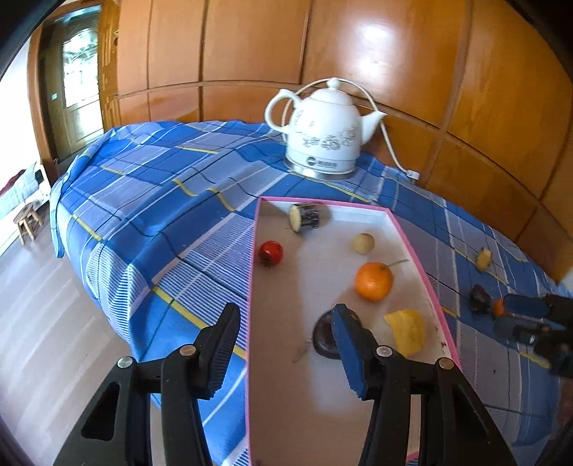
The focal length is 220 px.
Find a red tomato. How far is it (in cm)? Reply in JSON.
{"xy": [271, 252], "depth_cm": 22.3}
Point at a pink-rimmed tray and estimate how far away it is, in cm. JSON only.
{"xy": [322, 269], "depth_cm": 24.1}
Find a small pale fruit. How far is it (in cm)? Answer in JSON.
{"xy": [363, 243], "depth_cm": 25.2}
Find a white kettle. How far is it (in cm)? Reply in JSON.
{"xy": [324, 132], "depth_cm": 34.3}
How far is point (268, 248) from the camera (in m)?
0.224
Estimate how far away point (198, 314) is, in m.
0.187
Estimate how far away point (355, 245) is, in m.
0.257
